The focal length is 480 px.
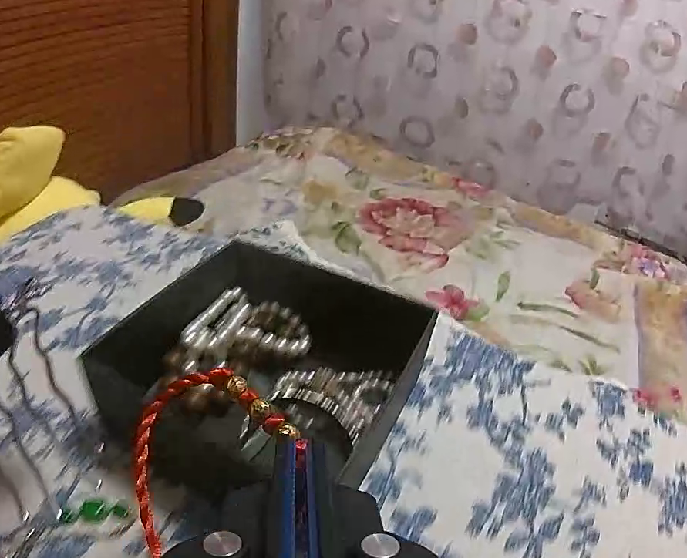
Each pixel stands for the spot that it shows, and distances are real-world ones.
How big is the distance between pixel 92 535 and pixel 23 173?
55.7cm

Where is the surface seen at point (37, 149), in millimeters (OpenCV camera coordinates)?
(-415, -194, 543)

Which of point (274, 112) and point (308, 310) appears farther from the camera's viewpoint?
point (274, 112)

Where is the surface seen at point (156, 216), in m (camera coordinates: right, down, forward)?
(-0.282, -0.099, 0.680)

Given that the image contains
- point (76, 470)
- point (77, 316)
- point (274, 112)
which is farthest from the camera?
point (274, 112)

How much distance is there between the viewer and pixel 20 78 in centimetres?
70.2

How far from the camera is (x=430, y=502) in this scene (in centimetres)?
20.8

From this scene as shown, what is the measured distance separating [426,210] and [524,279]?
1.036 ft

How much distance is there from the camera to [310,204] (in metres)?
1.094

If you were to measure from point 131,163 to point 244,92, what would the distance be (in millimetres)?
1265

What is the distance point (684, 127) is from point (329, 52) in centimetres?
155.1

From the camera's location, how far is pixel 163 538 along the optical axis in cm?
17.5

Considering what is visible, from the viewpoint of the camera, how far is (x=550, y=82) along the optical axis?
166.7 centimetres

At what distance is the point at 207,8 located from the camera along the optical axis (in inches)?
43.98

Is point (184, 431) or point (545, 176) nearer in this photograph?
point (184, 431)

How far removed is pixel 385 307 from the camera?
0.253 m

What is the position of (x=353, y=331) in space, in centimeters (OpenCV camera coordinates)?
(0.6, 3.0, 26.9)

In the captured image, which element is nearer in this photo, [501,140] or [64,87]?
[64,87]

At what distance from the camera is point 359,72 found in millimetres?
1971

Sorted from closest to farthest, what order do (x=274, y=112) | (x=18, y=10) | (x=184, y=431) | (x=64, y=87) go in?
(x=184, y=431), (x=18, y=10), (x=64, y=87), (x=274, y=112)

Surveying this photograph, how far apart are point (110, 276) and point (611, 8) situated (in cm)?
195.1

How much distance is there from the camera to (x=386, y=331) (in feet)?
0.848

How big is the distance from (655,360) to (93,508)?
93.4 centimetres
